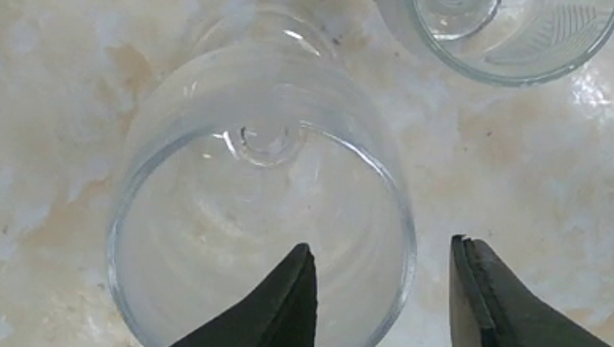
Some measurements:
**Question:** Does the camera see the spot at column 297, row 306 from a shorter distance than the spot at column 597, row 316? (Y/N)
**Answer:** Y

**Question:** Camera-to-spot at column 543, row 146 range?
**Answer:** around 0.311m

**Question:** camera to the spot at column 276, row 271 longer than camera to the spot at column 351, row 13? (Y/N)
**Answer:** N

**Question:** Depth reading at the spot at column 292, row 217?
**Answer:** around 0.316m

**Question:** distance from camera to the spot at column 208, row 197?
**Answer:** around 0.313m

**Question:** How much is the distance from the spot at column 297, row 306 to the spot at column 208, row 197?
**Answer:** around 0.205m

